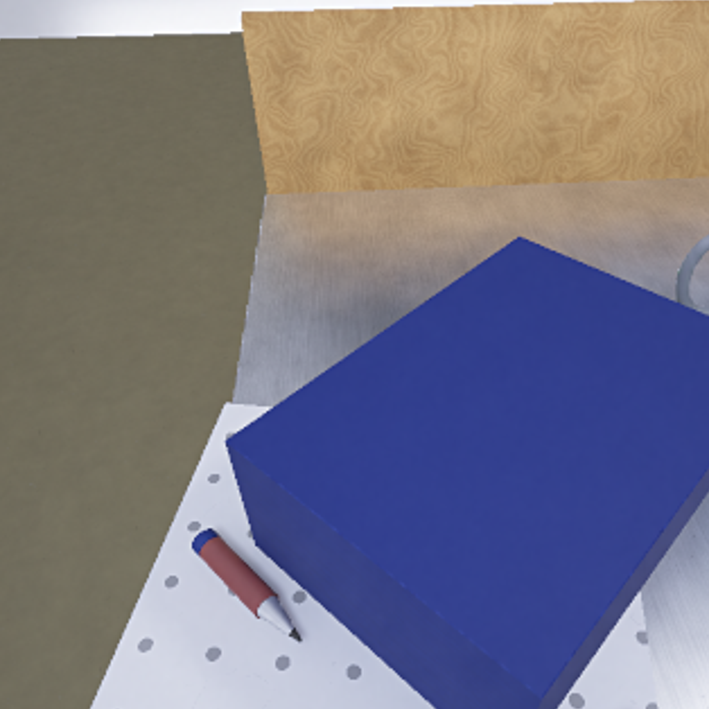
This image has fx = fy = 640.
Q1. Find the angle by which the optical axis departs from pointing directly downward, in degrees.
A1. 49

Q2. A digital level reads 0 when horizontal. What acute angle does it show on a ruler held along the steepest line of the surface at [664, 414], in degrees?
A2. 0

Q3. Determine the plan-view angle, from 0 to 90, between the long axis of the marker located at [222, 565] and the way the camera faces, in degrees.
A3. 41

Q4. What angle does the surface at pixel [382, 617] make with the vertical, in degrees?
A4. 0

